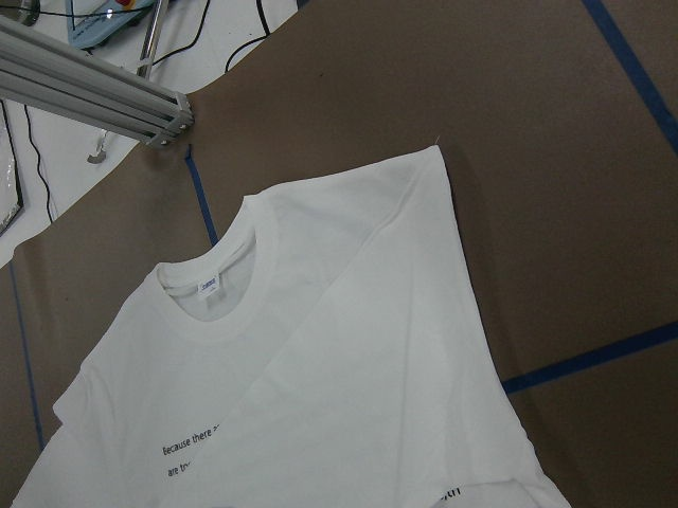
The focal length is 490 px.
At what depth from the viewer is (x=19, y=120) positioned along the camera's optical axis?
98.1 cm

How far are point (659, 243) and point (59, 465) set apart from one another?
28.27 inches

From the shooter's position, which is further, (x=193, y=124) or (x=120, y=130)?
(x=193, y=124)

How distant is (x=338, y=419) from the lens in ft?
1.411

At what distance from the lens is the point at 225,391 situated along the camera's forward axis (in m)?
0.503

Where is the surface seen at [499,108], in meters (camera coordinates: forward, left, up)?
(0.383, -0.124, 0.113)

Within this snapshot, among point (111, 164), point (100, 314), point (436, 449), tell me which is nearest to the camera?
point (436, 449)

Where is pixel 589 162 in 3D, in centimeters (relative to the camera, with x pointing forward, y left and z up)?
(34.7, -17.7, 6.4)

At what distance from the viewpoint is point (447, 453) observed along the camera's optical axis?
14.64 inches

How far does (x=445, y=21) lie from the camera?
1.353 ft

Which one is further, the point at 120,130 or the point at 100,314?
the point at 100,314

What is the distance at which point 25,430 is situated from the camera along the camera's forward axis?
0.690 m

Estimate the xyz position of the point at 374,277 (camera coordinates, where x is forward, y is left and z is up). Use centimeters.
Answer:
(42.4, -3.0, -2.2)

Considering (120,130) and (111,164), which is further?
(111,164)

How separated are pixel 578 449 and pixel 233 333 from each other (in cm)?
32.5

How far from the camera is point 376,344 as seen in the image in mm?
417

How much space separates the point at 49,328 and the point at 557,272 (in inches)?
25.84

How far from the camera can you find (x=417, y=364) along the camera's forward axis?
391mm

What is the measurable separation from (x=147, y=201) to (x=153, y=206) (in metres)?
0.013

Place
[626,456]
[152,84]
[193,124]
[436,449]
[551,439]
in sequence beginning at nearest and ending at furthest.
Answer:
[626,456] → [551,439] → [436,449] → [152,84] → [193,124]

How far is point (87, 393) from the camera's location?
618mm

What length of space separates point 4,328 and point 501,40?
0.783m

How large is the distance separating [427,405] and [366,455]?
0.074 metres
